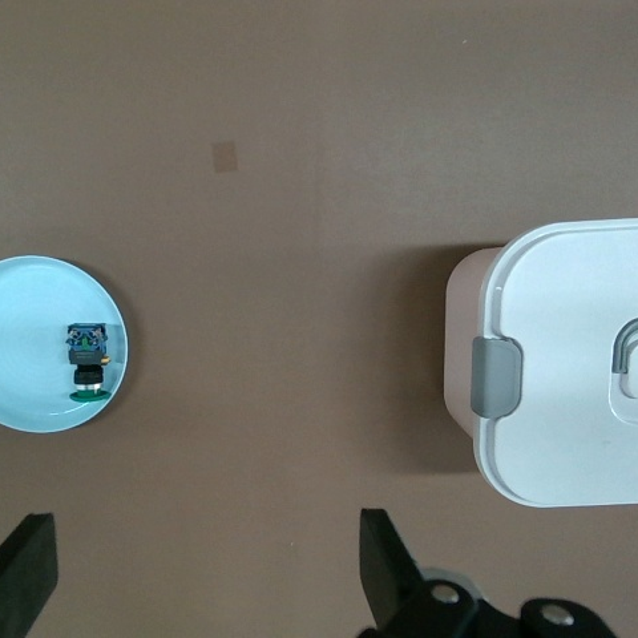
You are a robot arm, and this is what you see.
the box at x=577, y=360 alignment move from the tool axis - 27.2cm right / 1.3cm up
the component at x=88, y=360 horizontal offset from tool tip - 14.5cm left
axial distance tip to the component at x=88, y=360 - 35.1cm
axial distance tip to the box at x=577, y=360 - 24.0cm
